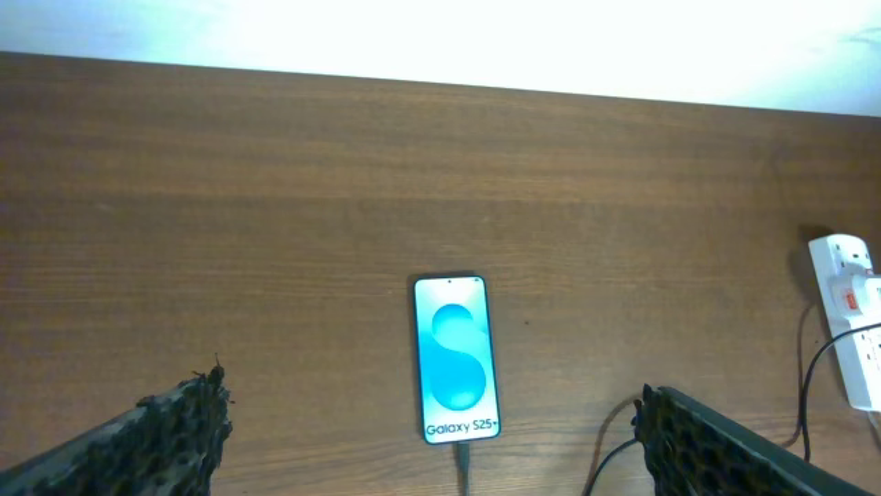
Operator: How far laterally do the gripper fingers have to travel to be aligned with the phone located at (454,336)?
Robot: 0.014 m right
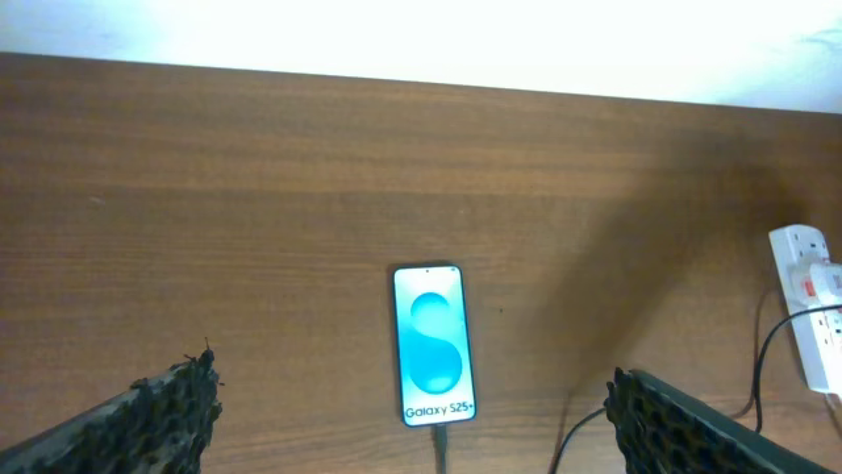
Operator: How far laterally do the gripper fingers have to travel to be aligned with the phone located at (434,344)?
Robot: 0.013 m right
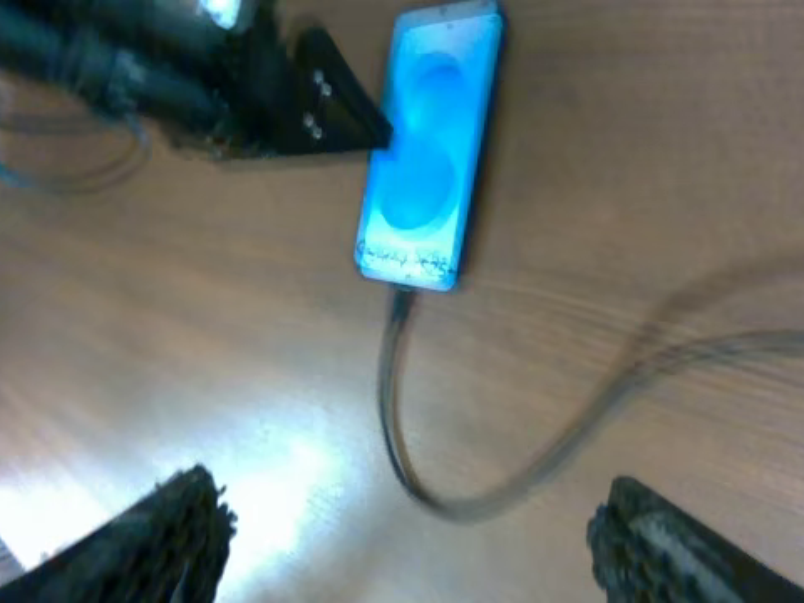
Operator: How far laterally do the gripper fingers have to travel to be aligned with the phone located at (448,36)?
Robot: 0.017 m right
